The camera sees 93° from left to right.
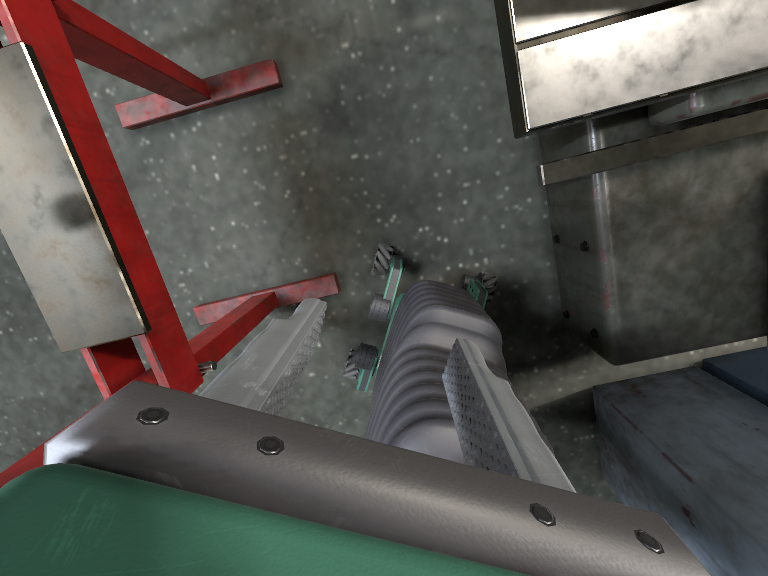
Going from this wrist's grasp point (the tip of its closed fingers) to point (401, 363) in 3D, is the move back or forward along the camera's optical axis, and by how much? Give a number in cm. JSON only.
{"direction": "forward", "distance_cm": 57.1}

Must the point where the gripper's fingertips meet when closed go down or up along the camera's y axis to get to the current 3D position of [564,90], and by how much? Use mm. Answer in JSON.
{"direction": "up", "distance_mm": 425}

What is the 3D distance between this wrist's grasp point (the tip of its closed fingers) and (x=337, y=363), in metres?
1.430

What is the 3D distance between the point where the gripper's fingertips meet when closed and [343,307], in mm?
1332

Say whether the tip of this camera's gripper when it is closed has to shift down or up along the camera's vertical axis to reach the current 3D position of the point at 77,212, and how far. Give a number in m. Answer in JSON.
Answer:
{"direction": "up", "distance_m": 0.157}

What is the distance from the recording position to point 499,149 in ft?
4.385

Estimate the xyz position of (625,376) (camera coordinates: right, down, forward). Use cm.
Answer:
(103.3, 37.9, 154.5)

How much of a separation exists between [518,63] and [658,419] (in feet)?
4.219

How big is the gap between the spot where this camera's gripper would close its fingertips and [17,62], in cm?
79.2

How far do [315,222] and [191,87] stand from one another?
1.902 feet

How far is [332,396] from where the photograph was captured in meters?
1.607

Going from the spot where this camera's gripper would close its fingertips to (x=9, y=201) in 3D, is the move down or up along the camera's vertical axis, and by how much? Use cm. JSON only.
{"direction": "up", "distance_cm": 17.6}

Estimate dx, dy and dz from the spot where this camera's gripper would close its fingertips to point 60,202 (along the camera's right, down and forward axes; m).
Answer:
(-0.557, -0.174, 0.437)

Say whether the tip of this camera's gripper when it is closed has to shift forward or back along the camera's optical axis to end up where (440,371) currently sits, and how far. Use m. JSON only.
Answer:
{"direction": "forward", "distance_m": 0.487}

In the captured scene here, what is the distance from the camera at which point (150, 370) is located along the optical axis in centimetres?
82.6

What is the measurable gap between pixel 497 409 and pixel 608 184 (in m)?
1.123

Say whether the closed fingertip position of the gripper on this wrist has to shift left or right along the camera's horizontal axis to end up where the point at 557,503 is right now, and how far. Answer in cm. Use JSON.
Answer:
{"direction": "right", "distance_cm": 3.2}

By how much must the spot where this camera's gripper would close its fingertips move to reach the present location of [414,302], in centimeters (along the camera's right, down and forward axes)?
(7.9, 1.1, 75.7)

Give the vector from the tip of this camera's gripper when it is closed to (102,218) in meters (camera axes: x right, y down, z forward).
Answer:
(-0.497, -0.149, 0.453)

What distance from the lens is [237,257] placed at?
146.3cm
